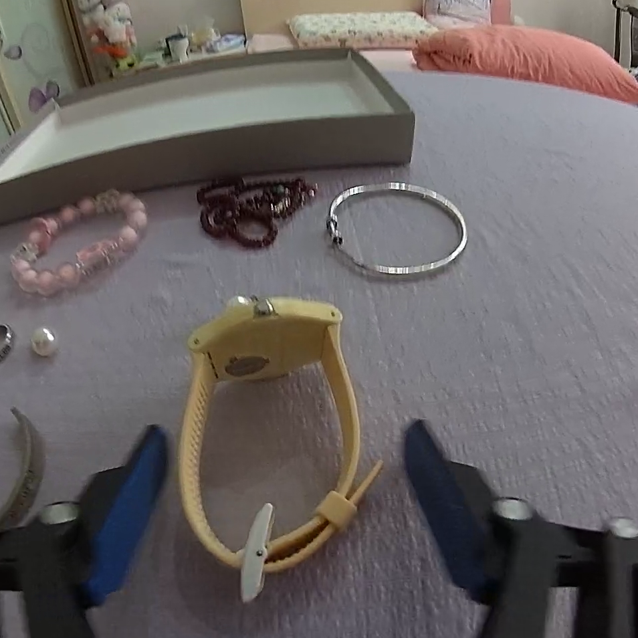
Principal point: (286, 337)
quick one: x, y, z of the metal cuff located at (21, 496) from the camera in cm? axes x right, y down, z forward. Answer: (-9.6, 6.3, 11.8)
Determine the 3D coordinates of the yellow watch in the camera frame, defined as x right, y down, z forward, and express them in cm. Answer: (-0.8, 0.5, 12.4)
